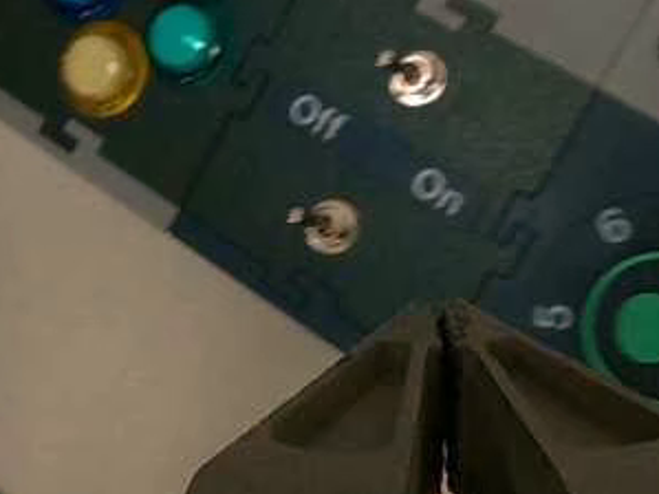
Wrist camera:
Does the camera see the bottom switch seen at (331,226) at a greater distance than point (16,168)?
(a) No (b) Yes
a
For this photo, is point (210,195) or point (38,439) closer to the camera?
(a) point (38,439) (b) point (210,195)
b
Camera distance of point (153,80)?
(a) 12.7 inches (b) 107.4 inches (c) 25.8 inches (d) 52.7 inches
a
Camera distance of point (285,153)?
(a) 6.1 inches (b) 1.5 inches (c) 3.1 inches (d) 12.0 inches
d
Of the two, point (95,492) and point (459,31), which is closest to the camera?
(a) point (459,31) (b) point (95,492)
a
